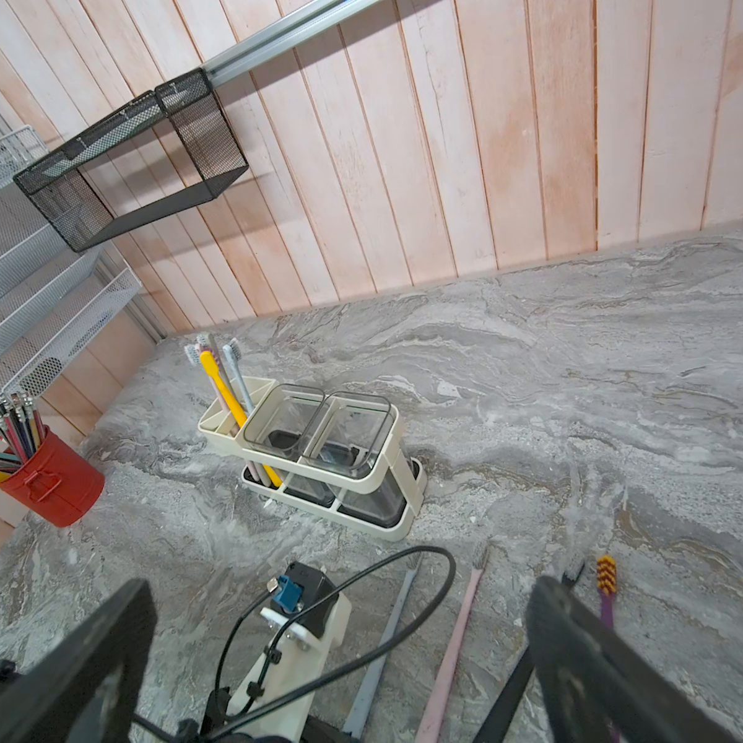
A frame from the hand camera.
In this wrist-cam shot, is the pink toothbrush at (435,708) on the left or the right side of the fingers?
Right.

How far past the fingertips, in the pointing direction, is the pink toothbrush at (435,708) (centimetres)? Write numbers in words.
Eleven centimetres.

